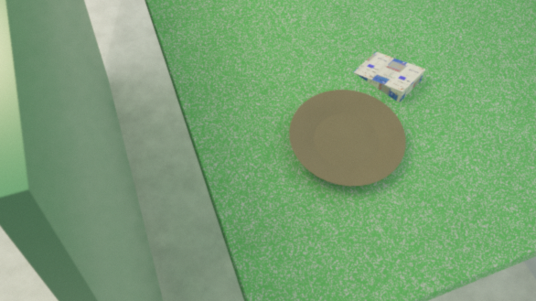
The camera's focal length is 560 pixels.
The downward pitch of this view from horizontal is 56°.
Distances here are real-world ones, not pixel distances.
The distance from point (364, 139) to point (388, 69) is 0.16 m.
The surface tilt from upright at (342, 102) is 68°.
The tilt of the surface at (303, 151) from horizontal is 22°.
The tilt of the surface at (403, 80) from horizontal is 17°.
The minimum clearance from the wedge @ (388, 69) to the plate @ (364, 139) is 0.04 m.
